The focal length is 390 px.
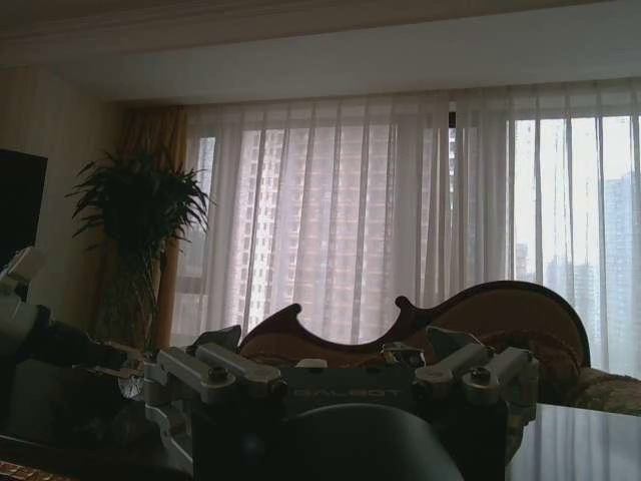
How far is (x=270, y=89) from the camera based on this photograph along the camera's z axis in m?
2.645

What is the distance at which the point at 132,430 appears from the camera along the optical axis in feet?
1.317

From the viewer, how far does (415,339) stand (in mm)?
1860

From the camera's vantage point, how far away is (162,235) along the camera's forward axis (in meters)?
2.270

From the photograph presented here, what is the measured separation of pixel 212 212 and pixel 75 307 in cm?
117.3

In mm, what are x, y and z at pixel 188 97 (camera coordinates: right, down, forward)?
(-925, -1056, 2822)

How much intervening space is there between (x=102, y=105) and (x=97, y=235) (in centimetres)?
96.7

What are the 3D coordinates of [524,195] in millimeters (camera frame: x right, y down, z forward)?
(1293, -298, 2432)

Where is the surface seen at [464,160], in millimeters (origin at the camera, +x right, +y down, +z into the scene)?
(962, -541, 2554)

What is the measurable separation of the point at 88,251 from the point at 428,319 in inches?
95.54

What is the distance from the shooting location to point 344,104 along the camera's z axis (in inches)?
109.65

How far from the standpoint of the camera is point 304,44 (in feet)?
6.734

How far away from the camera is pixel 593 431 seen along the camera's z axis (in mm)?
492

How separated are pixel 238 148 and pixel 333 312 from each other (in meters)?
1.411

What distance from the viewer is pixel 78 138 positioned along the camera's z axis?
2705 mm

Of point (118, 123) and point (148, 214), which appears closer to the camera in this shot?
point (148, 214)

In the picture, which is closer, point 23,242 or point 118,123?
point 23,242

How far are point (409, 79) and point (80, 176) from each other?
2304mm

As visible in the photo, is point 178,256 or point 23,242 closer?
point 23,242

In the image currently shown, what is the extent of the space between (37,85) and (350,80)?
1.931m

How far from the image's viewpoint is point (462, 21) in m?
1.778
